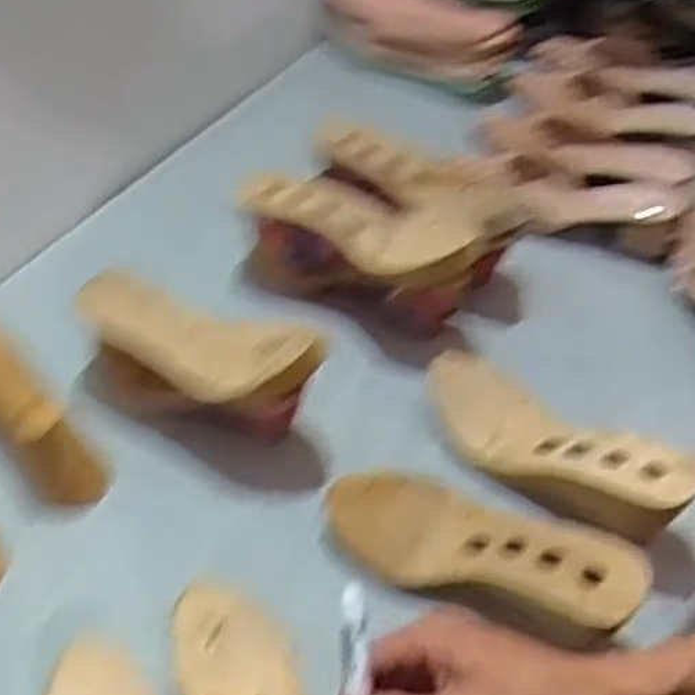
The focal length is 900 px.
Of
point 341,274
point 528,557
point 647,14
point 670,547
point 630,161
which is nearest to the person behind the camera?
point 528,557

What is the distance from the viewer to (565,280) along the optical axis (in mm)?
926

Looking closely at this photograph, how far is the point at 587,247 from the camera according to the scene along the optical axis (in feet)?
3.202

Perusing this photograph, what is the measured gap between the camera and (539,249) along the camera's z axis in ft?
3.162

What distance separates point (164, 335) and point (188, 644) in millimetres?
239

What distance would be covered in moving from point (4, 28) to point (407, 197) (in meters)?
0.498

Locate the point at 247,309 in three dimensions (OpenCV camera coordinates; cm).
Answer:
(-12.3, -4.7, 109.8)

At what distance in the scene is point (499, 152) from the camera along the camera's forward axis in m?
1.016

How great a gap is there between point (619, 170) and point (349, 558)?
21.59 inches

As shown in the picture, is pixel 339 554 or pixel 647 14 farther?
pixel 647 14

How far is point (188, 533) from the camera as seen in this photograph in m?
0.792

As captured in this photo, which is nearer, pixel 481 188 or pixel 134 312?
pixel 134 312

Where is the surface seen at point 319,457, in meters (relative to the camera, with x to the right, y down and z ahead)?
(-0.026, 0.098, 0.826)

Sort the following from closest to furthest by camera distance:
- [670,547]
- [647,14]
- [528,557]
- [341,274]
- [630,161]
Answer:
[528,557] < [670,547] < [341,274] < [630,161] < [647,14]

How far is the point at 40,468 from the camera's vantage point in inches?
30.19

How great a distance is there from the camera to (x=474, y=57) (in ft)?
3.526

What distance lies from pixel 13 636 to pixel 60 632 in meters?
0.037

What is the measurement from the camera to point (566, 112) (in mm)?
1066

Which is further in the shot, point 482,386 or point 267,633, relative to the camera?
point 482,386

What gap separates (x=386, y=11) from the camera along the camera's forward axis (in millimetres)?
1152

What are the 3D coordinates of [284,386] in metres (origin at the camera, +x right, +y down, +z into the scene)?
(-0.051, 0.031, 0.726)

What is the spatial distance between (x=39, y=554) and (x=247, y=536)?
174mm

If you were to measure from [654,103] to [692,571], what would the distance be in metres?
0.564
